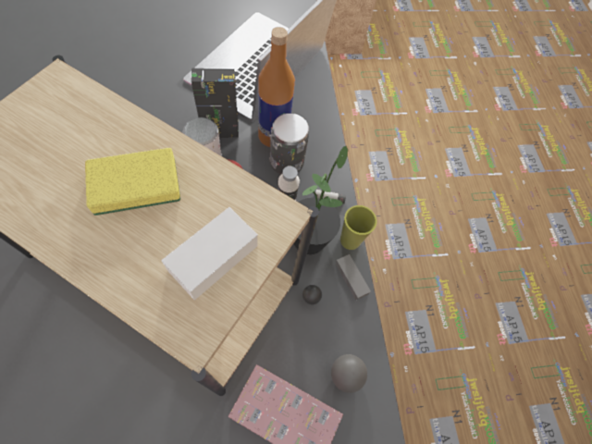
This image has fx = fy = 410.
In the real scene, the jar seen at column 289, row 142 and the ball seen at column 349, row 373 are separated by 0.465 metres, point to point.
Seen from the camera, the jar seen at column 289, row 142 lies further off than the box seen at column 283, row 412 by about 0.168 metres.
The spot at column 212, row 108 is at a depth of 0.902 metres.
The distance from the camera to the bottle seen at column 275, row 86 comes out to 0.821 metres.
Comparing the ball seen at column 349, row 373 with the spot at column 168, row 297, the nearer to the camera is the spot at column 168, row 297.
